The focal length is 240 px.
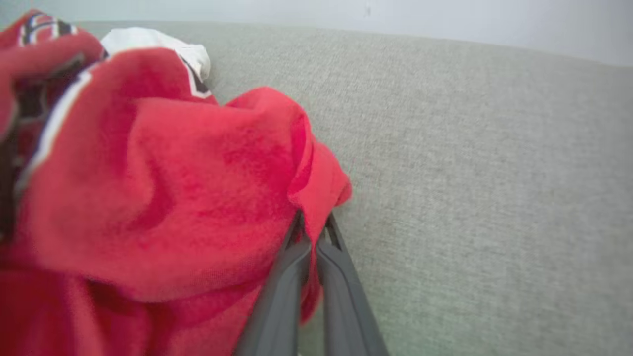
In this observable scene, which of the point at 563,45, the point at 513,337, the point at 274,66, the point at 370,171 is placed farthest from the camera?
the point at 563,45

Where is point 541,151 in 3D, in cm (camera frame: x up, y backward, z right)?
(1.6, -13.5, 13.2)

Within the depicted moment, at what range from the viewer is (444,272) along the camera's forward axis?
0.337 feet

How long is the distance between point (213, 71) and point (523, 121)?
8.83 inches

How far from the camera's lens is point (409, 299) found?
98mm

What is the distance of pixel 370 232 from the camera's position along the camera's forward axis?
113 mm

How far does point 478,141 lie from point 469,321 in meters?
0.10

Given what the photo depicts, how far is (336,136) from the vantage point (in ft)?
0.48

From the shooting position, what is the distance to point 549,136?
0.466 feet

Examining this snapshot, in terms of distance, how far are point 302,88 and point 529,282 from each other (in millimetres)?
166

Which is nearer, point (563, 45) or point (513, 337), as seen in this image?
point (513, 337)

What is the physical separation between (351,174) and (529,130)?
0.12 m

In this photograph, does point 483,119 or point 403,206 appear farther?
point 483,119

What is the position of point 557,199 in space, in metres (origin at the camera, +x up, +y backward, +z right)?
(-0.010, -0.119, 0.124)

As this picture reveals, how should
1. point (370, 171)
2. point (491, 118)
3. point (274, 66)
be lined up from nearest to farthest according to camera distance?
point (370, 171) → point (491, 118) → point (274, 66)

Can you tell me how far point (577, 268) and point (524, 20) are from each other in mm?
454

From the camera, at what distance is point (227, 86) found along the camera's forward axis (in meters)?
0.18

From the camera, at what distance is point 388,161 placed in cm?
13.5

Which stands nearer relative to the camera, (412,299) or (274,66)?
(412,299)

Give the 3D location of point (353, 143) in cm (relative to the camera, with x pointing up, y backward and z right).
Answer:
(2.1, -14.2, 2.3)

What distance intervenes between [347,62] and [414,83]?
5.5 cm

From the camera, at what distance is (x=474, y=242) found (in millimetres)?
109

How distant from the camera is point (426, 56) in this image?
0.20 metres
